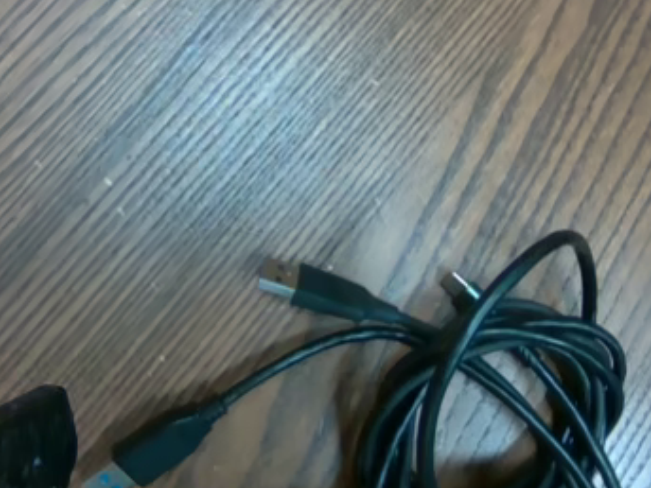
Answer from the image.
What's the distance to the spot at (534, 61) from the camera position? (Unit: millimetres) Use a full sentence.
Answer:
From the viewpoint of this photo, the spot at (534, 61) is 226 millimetres away.
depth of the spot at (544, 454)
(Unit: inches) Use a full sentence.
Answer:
The z-distance from the camera to the spot at (544, 454) is 9 inches.
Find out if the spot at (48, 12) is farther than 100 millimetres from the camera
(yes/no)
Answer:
Yes.
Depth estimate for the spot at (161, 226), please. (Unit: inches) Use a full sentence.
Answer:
From where the picture was taken, the spot at (161, 226) is about 8 inches away.
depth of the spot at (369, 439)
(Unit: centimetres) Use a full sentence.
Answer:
Measured from the camera, the spot at (369, 439) is 21 centimetres away.
